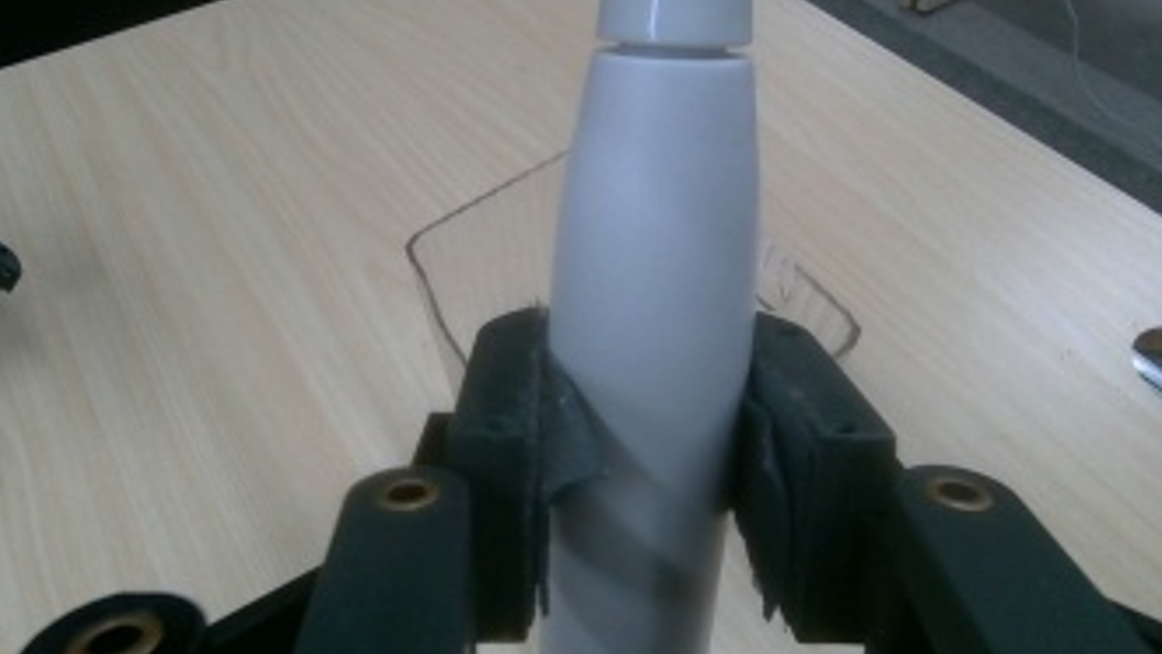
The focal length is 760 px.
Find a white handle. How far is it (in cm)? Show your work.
Position in the image: (649, 337)
Opposite edges: (550, 314), (753, 322)
Apparent span = sqrt((753 - 550)**2 + (322 - 314)**2) = 203 px
True span ~ 2.3 cm
Depth = focal length * true span / apparent span = 760 * 2.3 / 203 = 8.6 cm
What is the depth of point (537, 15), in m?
0.51
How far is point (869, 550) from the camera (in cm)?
7.5
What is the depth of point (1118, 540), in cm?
28.9
